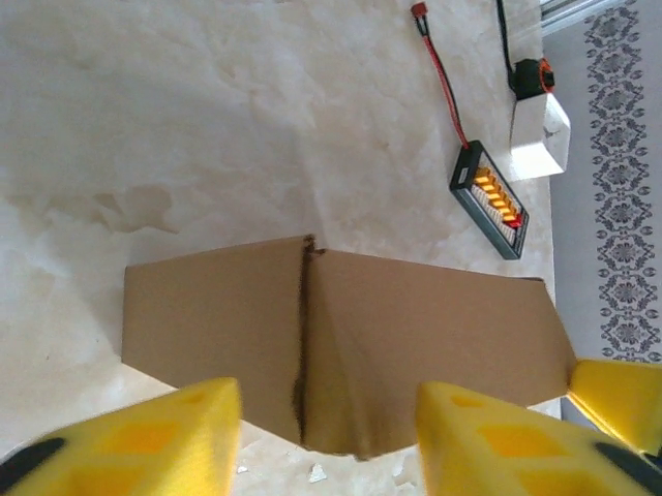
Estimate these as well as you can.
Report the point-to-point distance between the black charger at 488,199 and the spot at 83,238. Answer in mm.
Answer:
It's about 389 mm.
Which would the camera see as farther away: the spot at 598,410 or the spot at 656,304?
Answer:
The spot at 656,304 is further away.
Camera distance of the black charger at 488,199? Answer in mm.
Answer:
444 mm from the camera.
